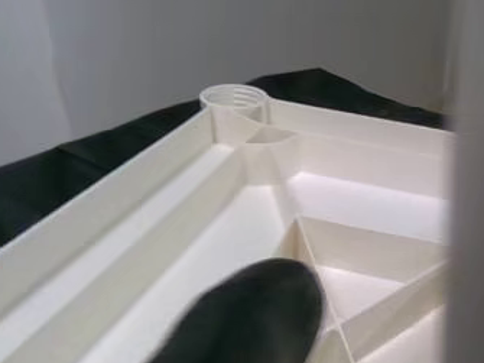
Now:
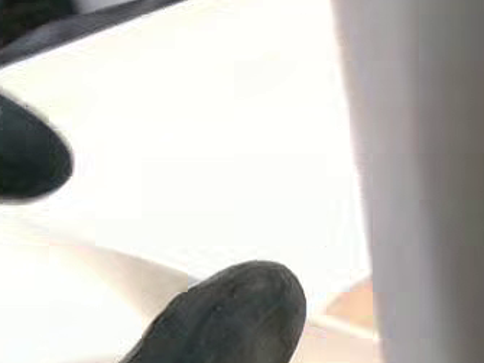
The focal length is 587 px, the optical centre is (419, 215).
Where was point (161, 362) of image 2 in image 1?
on the gripper
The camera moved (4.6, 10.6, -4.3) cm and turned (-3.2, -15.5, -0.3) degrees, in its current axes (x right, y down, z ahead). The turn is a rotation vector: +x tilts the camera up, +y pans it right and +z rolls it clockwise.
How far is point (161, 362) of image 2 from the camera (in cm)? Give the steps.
Same point in image 1: it moves with the camera, so can't triangulate
Estimated depth: about 6.7 cm
